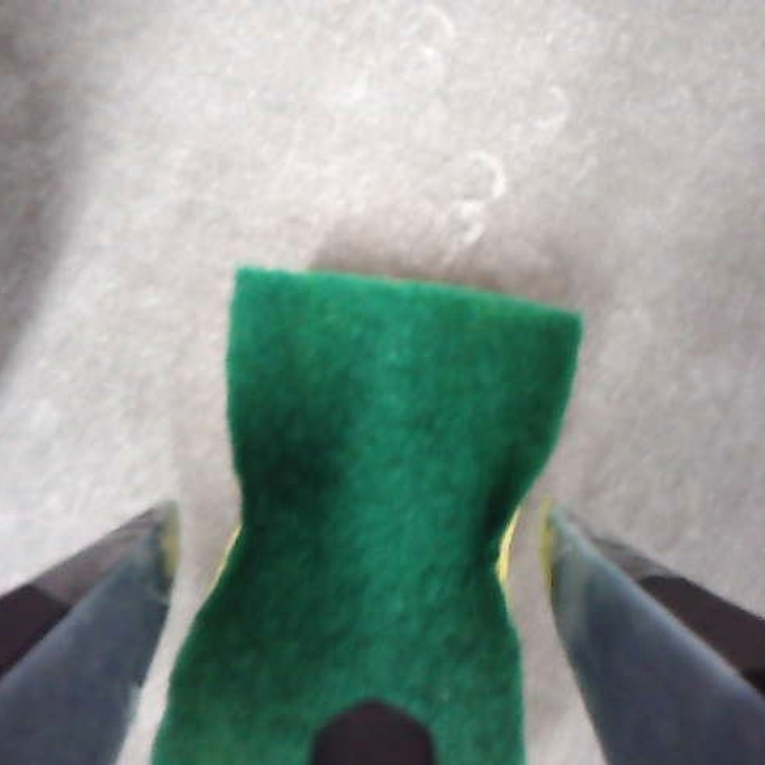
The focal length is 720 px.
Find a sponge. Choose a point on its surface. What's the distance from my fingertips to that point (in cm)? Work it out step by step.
Where the fingertips would meet: at (361, 519), depth ≈ 13.4 cm
Sponge: at (397, 407), depth ≈ 13.0 cm
Forward = object depth - fingertip depth = 13.0 - 13.4 = -0.4 cm
Right of the fingertips ≈ 0.7 cm
Down from the fingertips ≈ -2.1 cm
Total distance = √(forward² + right² + down²) = √((-0.4)² + 0.7² + (-2.1)²) = 2.2 cm
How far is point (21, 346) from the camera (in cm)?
17.3
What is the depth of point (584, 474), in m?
0.162
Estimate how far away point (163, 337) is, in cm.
17.1
